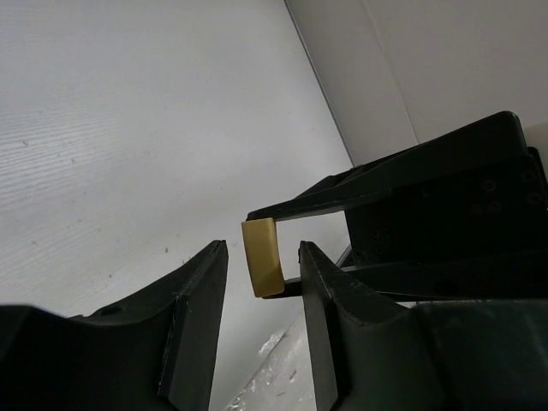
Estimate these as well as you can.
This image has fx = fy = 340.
> Any idea how wide the small tan eraser block at x=259, y=231 is? Report lengths in inches. Answer in JSON.
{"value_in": 0.5}
> Whats the length of the small tan eraser block at x=259, y=231
Report lengths in inches. Answer in JSON.
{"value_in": 1.3}
> Where along the depth axis is the small tan eraser block at x=259, y=231, counting from the camera? Report lengths in inches. Answer in JSON.
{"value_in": 5.6}
